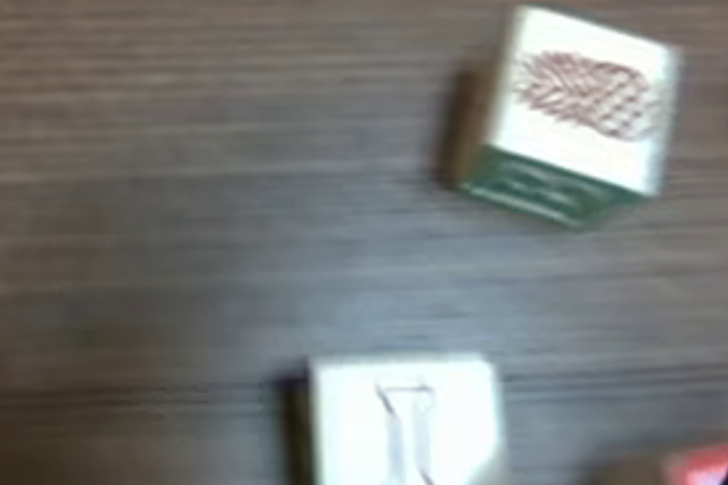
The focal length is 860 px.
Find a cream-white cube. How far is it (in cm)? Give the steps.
Pixel: (407, 415)
Endpoints: (313, 456), (506, 452)
Span in the image = √((506 − 313)² + (456 − 452)²) = 193 px
True span ≈ 3.2 cm
Distance from the camera = focal length × true span / span in the image = 860 × 3.2 / 193 = 14.3 cm
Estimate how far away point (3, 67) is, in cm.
18.5
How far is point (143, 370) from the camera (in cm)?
16.8
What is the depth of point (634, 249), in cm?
18.0
